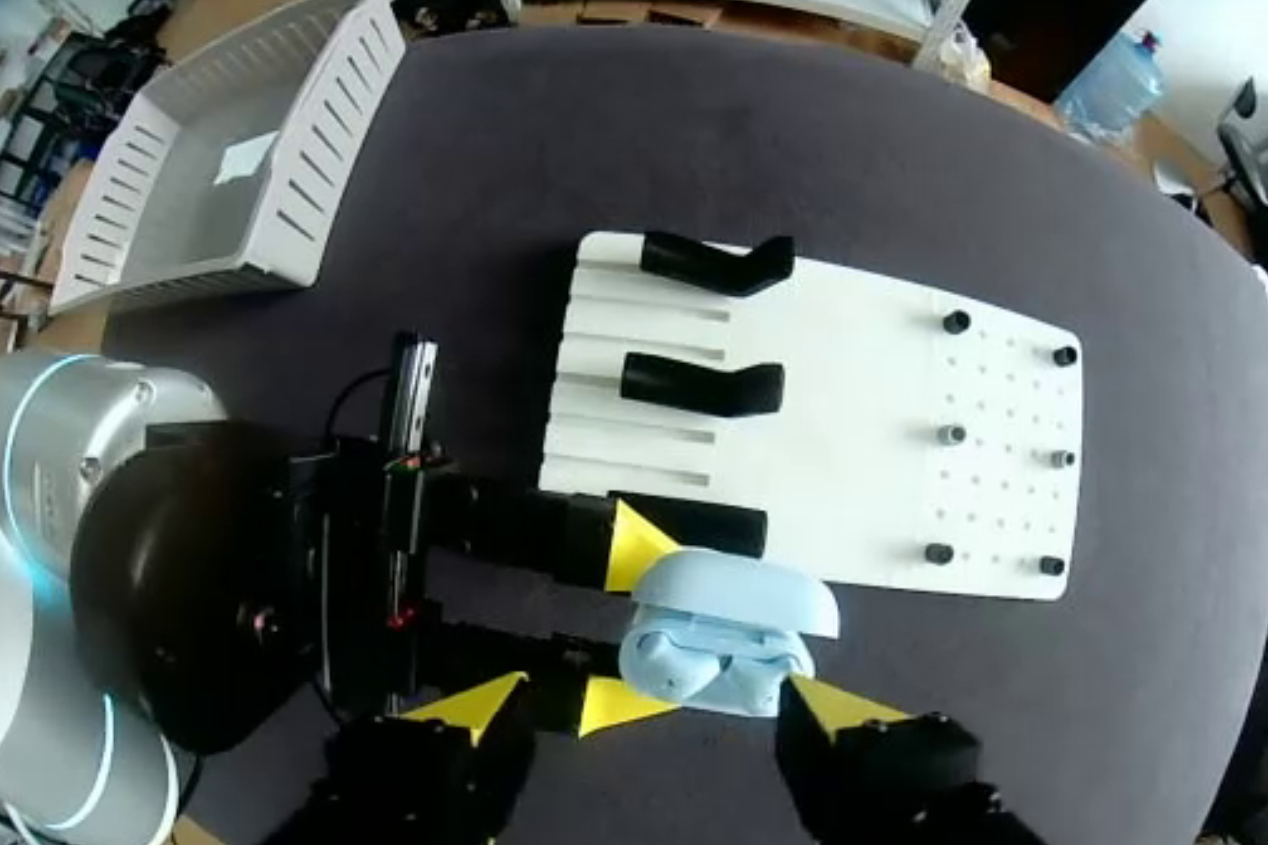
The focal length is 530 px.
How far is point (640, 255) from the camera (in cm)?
24.7
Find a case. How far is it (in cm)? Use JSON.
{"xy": [718, 642], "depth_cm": 12.5}
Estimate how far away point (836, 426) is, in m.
0.246
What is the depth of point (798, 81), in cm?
25.5
